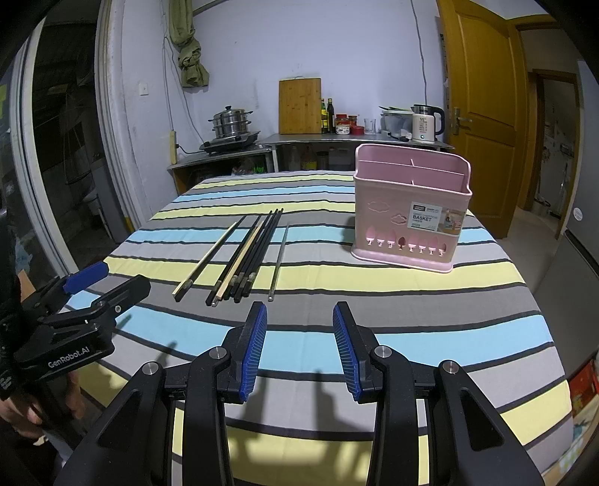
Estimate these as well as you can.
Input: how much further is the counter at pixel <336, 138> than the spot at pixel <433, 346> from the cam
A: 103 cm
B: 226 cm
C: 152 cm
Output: A
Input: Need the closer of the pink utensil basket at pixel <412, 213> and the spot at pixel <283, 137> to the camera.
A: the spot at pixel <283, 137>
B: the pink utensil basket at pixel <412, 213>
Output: B
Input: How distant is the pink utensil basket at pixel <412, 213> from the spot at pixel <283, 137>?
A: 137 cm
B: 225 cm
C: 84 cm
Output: A
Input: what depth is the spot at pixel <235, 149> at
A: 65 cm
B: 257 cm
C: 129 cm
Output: C
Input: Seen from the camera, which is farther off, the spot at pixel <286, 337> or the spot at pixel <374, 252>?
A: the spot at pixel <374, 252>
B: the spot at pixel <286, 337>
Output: A
